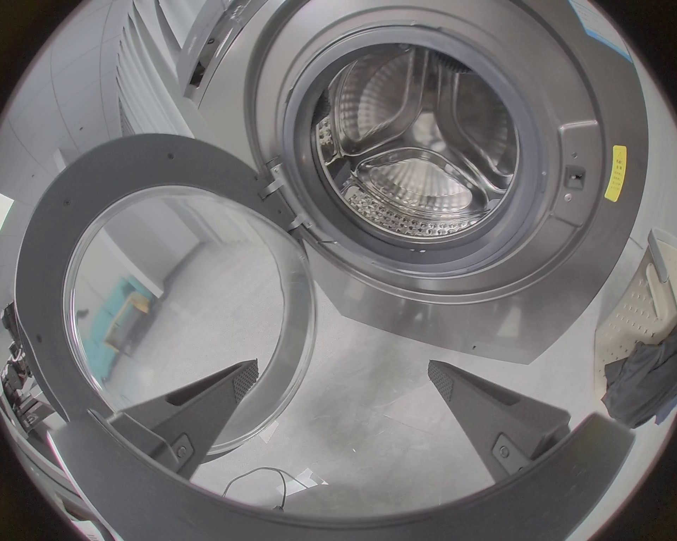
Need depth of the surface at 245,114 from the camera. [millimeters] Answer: It's roughly 198 mm from the lens.
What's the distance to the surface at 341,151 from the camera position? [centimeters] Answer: It's about 47.0 cm away.
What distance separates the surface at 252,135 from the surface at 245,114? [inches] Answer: 1.4 in or so.
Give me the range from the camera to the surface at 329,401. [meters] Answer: 0.469 m.
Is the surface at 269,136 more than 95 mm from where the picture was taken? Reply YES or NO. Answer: YES
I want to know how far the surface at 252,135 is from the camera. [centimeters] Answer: Approximately 22.8 cm.
